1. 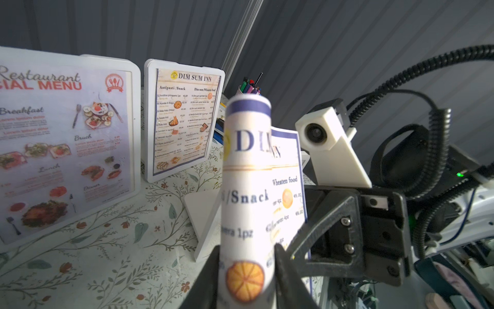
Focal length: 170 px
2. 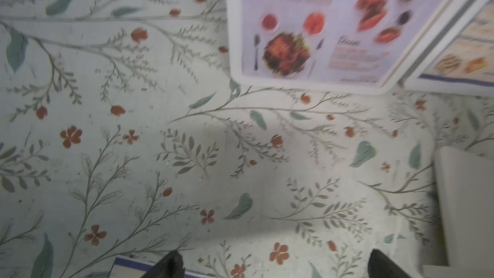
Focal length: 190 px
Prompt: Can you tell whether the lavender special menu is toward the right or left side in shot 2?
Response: right

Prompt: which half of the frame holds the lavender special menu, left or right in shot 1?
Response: left

